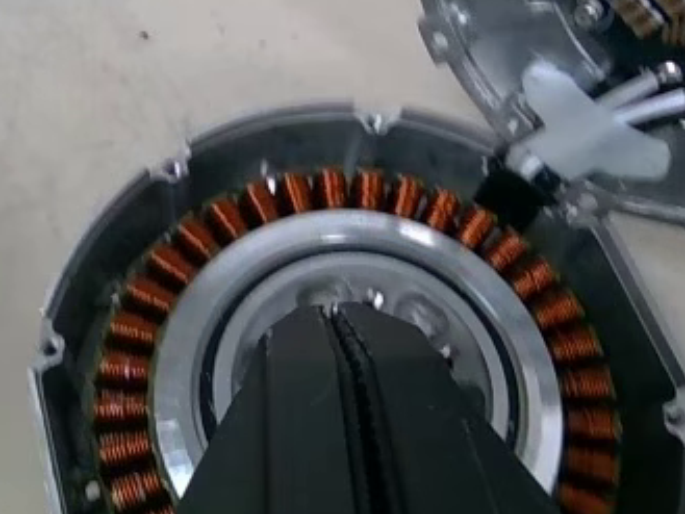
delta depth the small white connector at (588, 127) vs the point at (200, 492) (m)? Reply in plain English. The small white connector at (588, 127) is 0.057 meters farther back.
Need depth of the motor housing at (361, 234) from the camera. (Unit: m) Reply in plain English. It's roughly 0.133 meters from the lens.
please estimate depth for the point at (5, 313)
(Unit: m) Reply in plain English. 0.141 meters.
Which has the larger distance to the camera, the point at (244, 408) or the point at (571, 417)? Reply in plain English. The point at (571, 417) is deeper.
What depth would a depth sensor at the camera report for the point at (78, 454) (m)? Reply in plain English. Somewhere near 0.111 meters.
